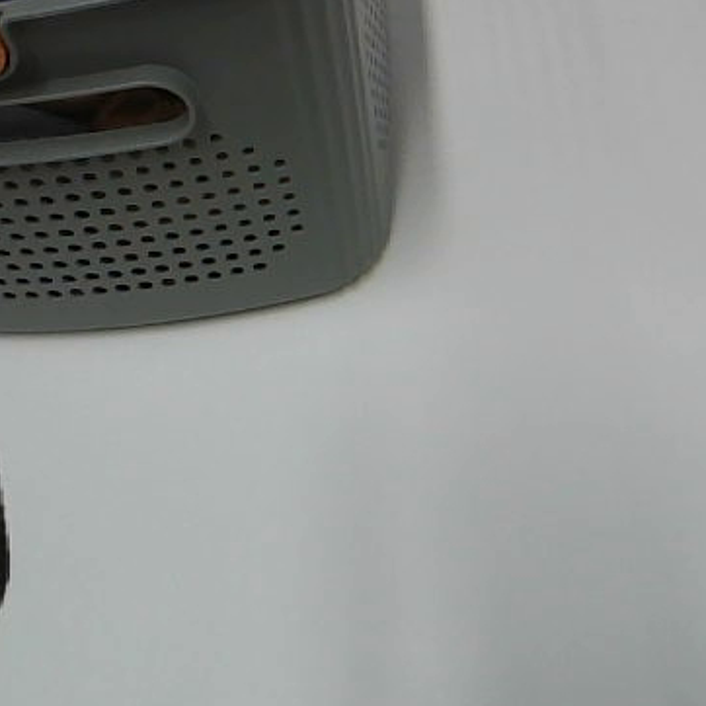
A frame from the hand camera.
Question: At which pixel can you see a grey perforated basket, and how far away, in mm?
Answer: [153, 217], 389 millimetres

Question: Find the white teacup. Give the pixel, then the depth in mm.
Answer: no white teacup in view

